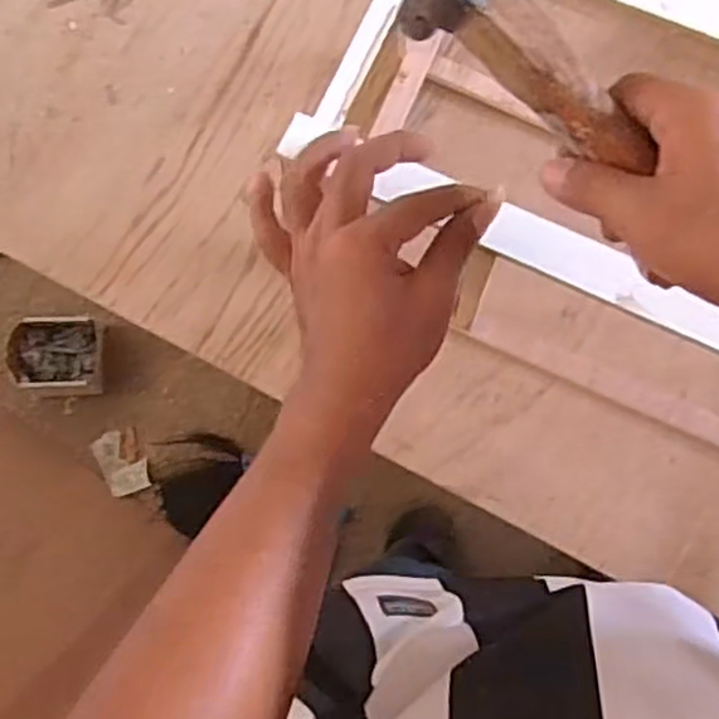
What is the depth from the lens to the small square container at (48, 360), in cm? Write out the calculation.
Edges: (5, 355), (103, 355)
Physical span across the view ≈ 17.9 cm
Apparent span = 103 − 5 = 98 px
Focal length ≈ 840 px
Depth = focal length × physical span / apparent span = 840 × 17.9 / 98 = 153.4 cm
